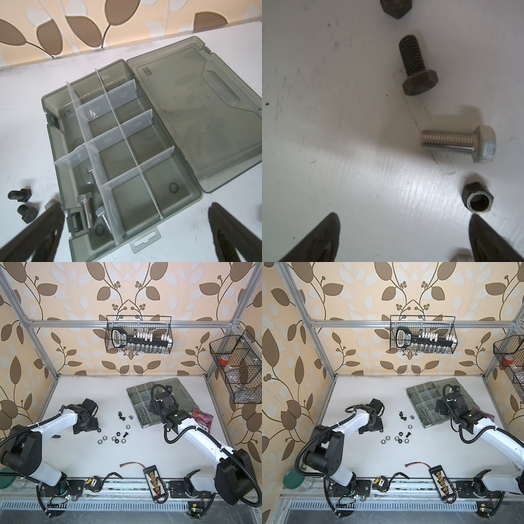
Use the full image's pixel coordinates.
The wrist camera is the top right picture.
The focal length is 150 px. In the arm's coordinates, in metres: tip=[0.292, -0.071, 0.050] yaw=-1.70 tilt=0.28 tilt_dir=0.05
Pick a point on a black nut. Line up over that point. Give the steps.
Black nut: pixel (478, 200)
Going straight down, the gripper lands at: (405, 187)
Offset right in the image ≈ 0.061 m
Offset up in the image ≈ -0.004 m
Image right, in the arm's axes = (cos(yaw), sin(yaw)) = (cos(-1.70), sin(-1.70)) = (-0.129, -0.992)
Image up, in the arm's axes = (-sin(yaw), cos(yaw)) = (0.992, -0.129)
Move = offset right · image right + offset up · image up = 0.061 · (-0.129, -0.992) + (-0.004) · (0.992, -0.129) = (-0.012, -0.060) m
Goal = tip + move = (0.292, -0.071) + (-0.012, -0.060) = (0.280, -0.131) m
Length of the move = √((-0.012)² + (-0.060)²) = 0.061 m
Lined up to begin with (within 0.02 m)? 0.061 ≥ 0.02, so no
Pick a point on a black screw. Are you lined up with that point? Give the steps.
Black screw: pixel (417, 66)
Going straight down, the gripper lands at: (405, 187)
Offset right in the image ≈ 0.008 m
Offset up in the image ≈ 0.091 m
Image right, in the arm's axes = (cos(yaw), sin(yaw)) = (cos(-1.70), sin(-1.70)) = (-0.129, -0.992)
Image up, in the arm's axes = (-sin(yaw), cos(yaw)) = (0.992, -0.129)
Move = offset right · image right + offset up · image up = 0.008 · (-0.129, -0.992) + 0.091 · (0.992, -0.129) = (0.089, -0.020) m
Goal = tip + move = (0.292, -0.071) + (0.089, -0.020) = (0.381, -0.091) m
Length of the move = √(0.089² + (-0.020)²) = 0.091 m
Lined up (within 0.02 m)? 0.091 ≥ 0.02, so no
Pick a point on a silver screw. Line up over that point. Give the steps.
Silver screw: pixel (458, 144)
Going straight down, the gripper lands at: (405, 187)
Offset right in the image ≈ 0.039 m
Offset up in the image ≈ 0.042 m
Image right, in the arm's axes = (cos(yaw), sin(yaw)) = (cos(-1.70), sin(-1.70)) = (-0.129, -0.992)
Image up, in the arm's axes = (-sin(yaw), cos(yaw)) = (0.992, -0.129)
Move = offset right · image right + offset up · image up = 0.039 · (-0.129, -0.992) + 0.042 · (0.992, -0.129) = (0.037, -0.044) m
Goal = tip + move = (0.292, -0.071) + (0.037, -0.044) = (0.329, -0.115) m
Length of the move = √(0.037² + (-0.044)²) = 0.057 m
Lined up to begin with (within 0.02 m)? 0.057 ≥ 0.02, so no
